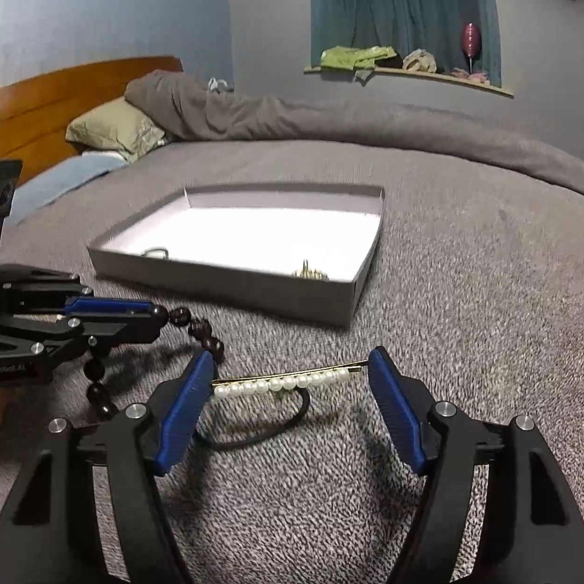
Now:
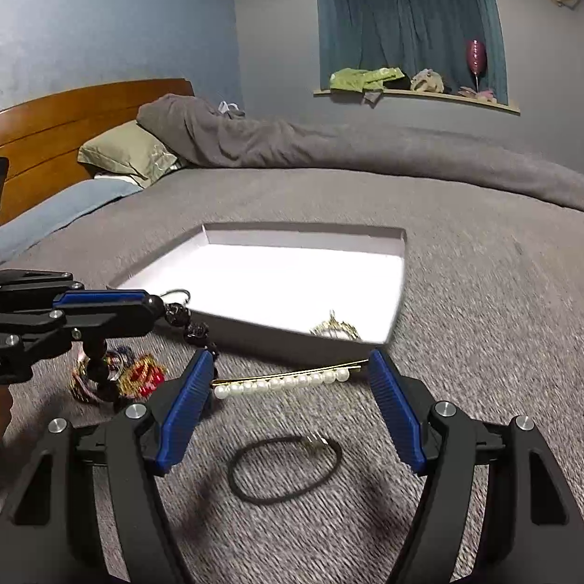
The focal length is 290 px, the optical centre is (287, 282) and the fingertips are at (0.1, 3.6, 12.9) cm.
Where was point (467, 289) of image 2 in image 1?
[447, 247]
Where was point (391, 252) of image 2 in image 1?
[370, 210]
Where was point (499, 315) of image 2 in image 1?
[481, 272]
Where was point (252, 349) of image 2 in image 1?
[227, 296]
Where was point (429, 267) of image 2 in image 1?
[409, 226]
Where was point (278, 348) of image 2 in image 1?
[253, 295]
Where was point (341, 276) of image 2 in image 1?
[317, 231]
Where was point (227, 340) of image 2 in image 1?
[202, 288]
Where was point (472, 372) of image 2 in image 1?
[450, 323]
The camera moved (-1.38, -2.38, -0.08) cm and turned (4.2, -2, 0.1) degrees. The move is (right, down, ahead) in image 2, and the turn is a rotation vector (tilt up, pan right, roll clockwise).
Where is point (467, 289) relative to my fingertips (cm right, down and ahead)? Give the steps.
Same point in image 1: (447, 247)
Lens distortion: too large to triangulate
Estimated depth ≈ 25.6 cm
Right of the camera ≈ 18.5 cm
Down from the camera ≈ 0.7 cm
From the fingertips = (right, down, depth) - fingertips = (18.5, 0.7, 25.6) - (0.1, 3.6, 12.9) = (18.4, -2.9, 12.7) cm
Between the fingers? no
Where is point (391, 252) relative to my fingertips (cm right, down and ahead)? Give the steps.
Same point in image 1: (370, 210)
Lens distortion: too large to triangulate
Estimated depth ≈ 31.6 cm
Right of the camera ≈ 11.9 cm
Down from the camera ≈ -3.5 cm
From the fingertips = (right, down, depth) - fingertips = (11.9, -3.5, 31.6) - (0.1, 3.6, 12.9) = (11.8, -7.1, 18.7) cm
Between the fingers? no
